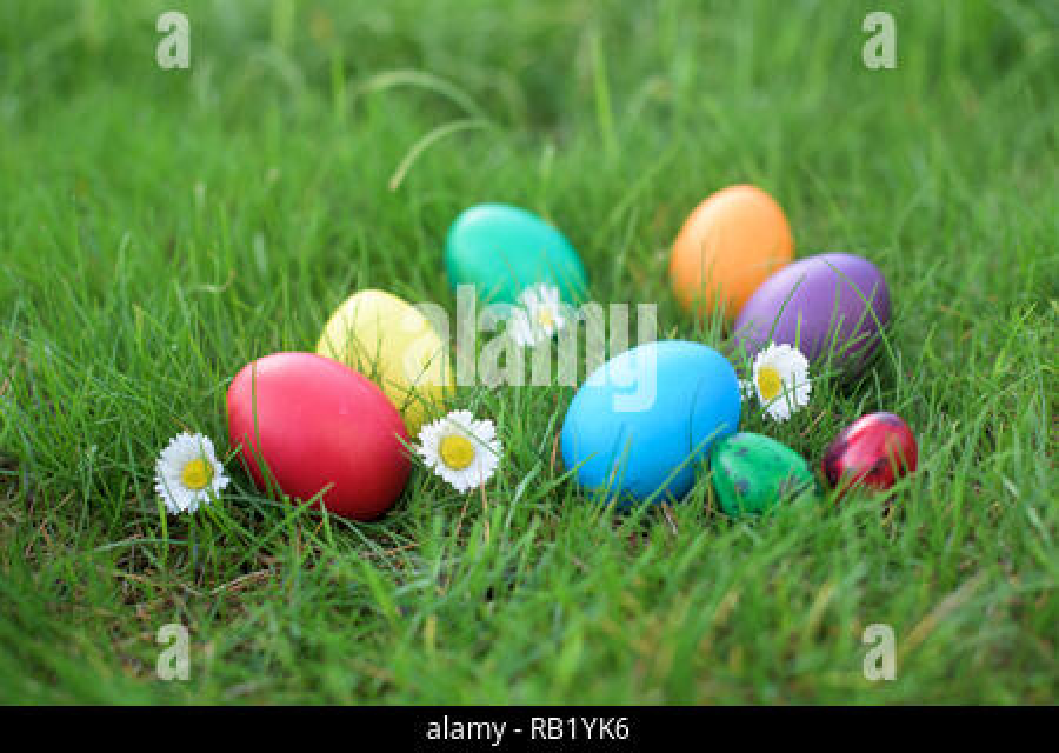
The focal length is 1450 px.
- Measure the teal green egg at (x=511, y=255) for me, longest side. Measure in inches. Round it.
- Around 2 inches
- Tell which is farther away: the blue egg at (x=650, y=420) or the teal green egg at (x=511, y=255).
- The teal green egg
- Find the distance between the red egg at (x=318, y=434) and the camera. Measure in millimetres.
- Around 430 millimetres
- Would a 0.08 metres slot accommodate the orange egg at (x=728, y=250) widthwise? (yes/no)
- Yes
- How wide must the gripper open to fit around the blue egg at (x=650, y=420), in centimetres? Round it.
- Around 4 centimetres
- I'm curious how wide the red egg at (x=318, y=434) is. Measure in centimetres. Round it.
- Around 4 centimetres
